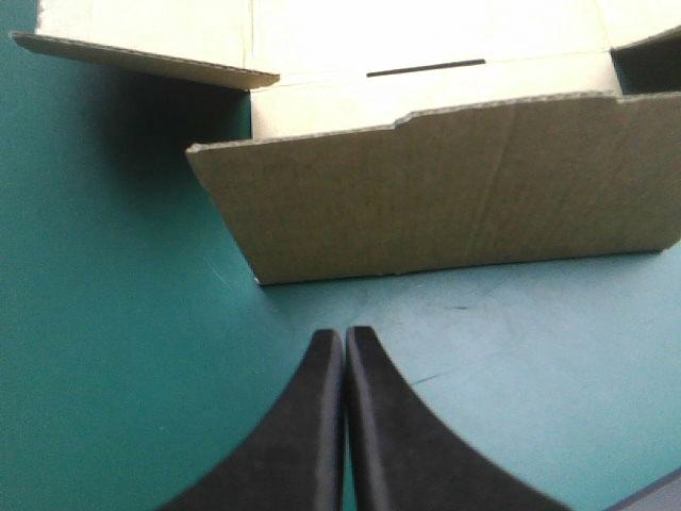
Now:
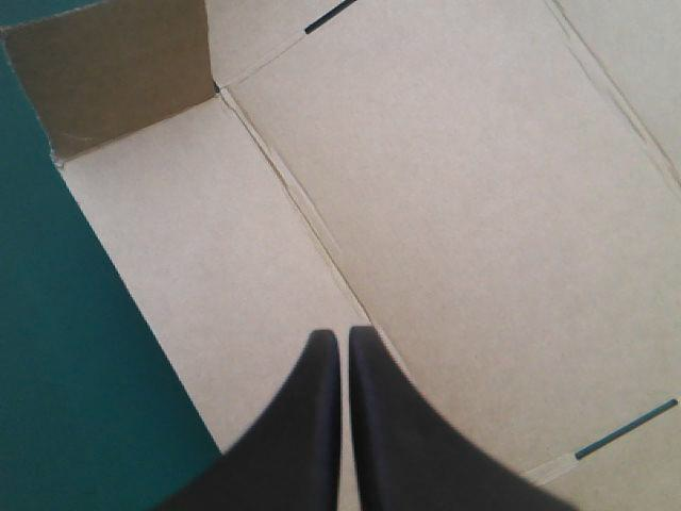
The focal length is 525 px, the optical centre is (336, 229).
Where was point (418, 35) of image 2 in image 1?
out of view
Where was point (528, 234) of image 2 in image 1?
out of view
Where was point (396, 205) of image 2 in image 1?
out of view
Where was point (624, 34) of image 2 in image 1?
out of view
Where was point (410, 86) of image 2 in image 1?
out of view
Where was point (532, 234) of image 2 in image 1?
out of view
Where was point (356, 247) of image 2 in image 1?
out of view
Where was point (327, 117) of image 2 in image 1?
out of view
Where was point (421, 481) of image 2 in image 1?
on the gripper
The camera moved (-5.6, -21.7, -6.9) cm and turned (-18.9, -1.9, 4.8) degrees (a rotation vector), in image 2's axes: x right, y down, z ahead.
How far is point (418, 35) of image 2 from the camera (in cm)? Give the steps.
Same point in image 1: out of view, so can't triangulate
Depth ~ 29.6 cm
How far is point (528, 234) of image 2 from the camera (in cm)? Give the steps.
Same point in image 1: out of view, so can't triangulate
Depth ~ 28.8 cm
